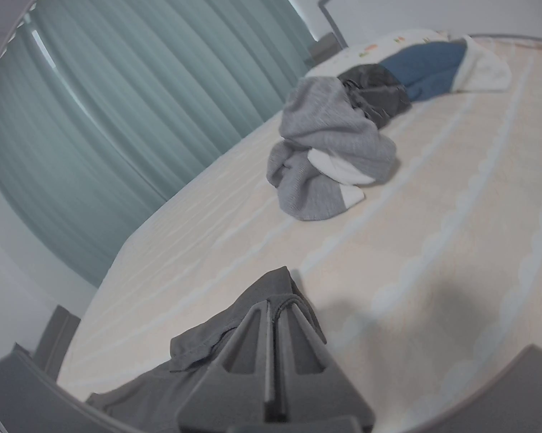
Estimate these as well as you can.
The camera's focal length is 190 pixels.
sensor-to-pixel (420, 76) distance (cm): 22.7
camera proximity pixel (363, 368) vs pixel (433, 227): pixel (363, 368)
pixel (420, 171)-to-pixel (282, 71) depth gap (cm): 99.1
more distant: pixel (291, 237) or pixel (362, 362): pixel (291, 237)
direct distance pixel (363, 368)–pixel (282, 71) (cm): 160.1
